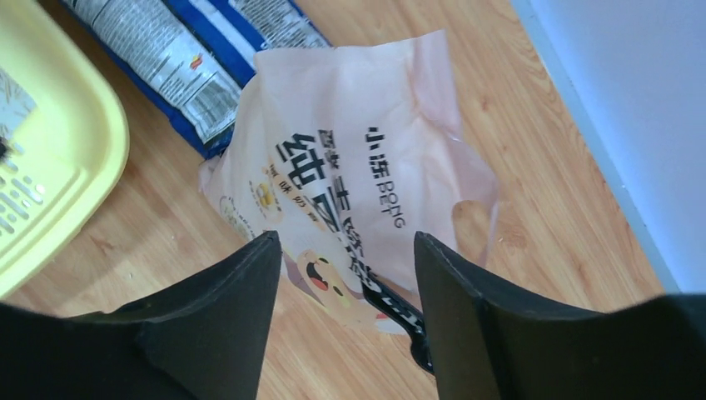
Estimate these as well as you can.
The distance from the camera to the bag @ (x=346, y=168) comes out to 8.4 inches.
